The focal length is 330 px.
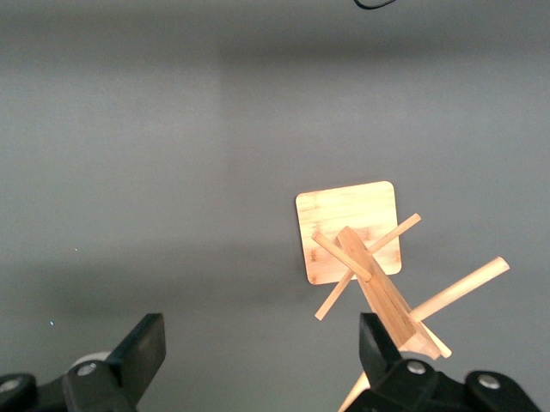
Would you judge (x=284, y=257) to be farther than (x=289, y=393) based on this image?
No

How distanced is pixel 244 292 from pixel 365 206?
0.849 ft

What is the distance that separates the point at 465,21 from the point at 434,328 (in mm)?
510

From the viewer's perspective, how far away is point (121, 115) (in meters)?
0.552

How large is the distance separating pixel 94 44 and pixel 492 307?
80.9 cm

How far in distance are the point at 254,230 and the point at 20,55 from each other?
0.483 m

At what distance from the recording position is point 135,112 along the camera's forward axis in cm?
55.0

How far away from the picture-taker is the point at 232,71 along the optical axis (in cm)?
53.4

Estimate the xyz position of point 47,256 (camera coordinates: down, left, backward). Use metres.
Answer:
(0.089, 0.417, -0.597)

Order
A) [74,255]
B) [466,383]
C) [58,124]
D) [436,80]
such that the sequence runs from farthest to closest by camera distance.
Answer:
1. [74,255]
2. [58,124]
3. [436,80]
4. [466,383]

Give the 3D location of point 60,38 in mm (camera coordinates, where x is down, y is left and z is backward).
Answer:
(-276, 354, -537)

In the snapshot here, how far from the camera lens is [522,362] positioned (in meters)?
0.593

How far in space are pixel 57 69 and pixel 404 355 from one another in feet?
2.354

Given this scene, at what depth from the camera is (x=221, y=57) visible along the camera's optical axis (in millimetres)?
531

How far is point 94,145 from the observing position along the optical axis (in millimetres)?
562

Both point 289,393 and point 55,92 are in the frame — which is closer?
point 55,92

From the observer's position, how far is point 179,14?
20.62 inches

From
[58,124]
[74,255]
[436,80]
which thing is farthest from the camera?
[74,255]

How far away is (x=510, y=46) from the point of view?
511 mm

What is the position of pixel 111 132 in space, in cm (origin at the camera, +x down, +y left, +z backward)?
(-12.6, 28.0, -55.7)

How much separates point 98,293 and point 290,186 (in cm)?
40.2

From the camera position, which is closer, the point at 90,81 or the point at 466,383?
the point at 466,383

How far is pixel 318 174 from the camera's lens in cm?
55.4
